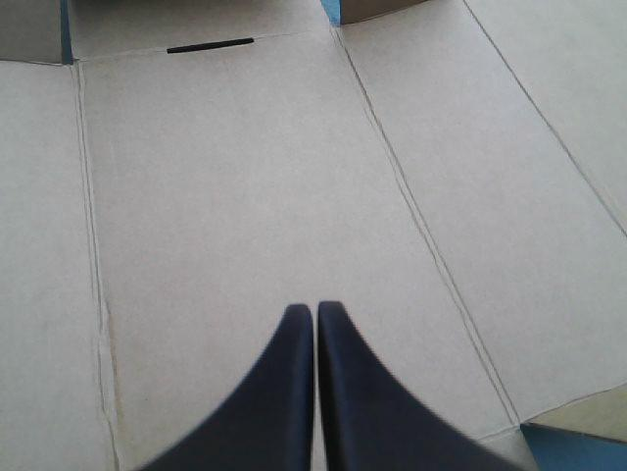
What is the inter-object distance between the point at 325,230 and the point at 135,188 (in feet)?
0.428

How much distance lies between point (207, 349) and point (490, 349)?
0.537 feet

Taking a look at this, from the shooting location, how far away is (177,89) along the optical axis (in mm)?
374

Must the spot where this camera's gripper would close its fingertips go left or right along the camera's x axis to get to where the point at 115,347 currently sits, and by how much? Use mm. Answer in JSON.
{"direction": "left", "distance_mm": 110}

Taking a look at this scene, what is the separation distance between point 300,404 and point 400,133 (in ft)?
1.023

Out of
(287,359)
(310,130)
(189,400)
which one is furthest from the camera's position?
(310,130)

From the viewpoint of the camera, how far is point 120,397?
0.259 meters

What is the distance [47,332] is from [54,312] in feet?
0.037

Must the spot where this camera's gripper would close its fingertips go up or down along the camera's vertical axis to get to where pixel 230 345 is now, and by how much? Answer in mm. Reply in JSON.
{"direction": "down", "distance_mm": 45}

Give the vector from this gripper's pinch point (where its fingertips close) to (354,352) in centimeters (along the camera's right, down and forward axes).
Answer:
(0.7, -0.5, -2.8)

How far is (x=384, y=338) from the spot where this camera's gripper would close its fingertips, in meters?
0.174

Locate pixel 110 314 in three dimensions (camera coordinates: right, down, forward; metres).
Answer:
(-0.115, 0.060, 0.282)

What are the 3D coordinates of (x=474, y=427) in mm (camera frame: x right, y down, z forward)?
(88, 116, 262)

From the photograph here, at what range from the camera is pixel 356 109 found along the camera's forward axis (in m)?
0.376

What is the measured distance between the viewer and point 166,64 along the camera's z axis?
0.386m

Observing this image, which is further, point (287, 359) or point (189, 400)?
point (189, 400)

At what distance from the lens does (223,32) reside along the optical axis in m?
0.408

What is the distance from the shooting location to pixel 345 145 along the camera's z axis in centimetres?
35.7

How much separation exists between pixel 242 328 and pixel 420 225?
13.5 centimetres

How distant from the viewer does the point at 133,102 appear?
364mm

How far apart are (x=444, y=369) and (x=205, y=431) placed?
23.4 cm

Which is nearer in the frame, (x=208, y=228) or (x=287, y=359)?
(x=287, y=359)

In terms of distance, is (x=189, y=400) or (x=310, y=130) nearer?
(x=189, y=400)

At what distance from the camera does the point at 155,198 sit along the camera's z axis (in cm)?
32.4

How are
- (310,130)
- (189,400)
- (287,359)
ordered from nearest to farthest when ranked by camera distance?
(287,359) < (189,400) < (310,130)

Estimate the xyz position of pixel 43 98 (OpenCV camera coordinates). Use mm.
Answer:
(-194, -82, 358)

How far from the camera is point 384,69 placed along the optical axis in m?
0.401
